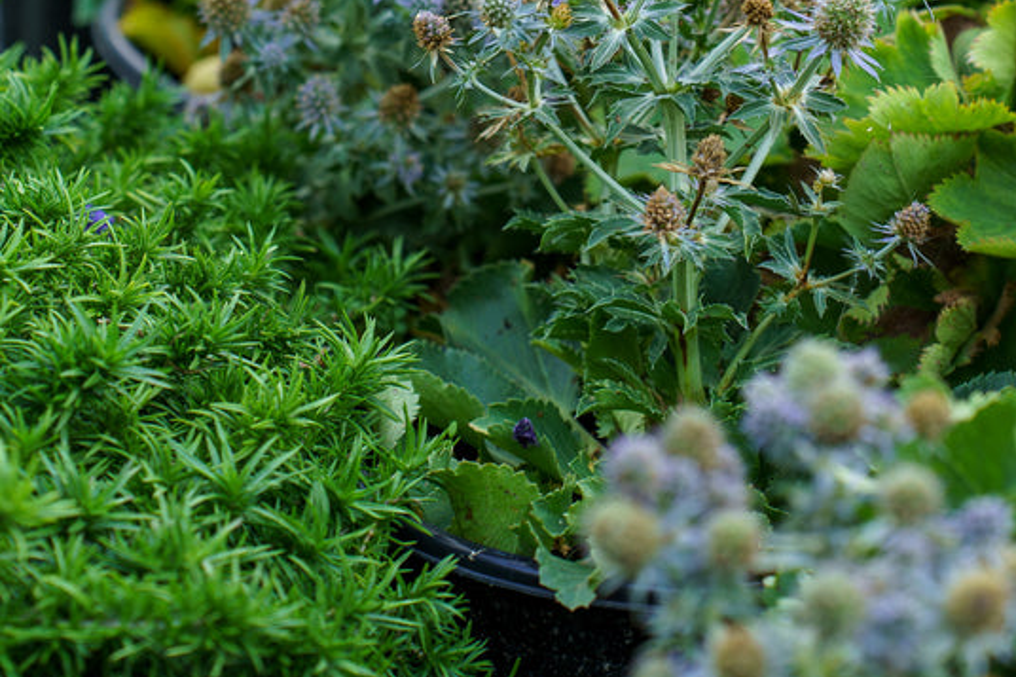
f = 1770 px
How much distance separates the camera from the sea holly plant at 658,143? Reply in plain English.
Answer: In camera coordinates, the sea holly plant at 658,143 has a depth of 0.672 m.
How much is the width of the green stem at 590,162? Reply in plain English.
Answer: Side to side, the width of the green stem at 590,162 is about 0.004 m.
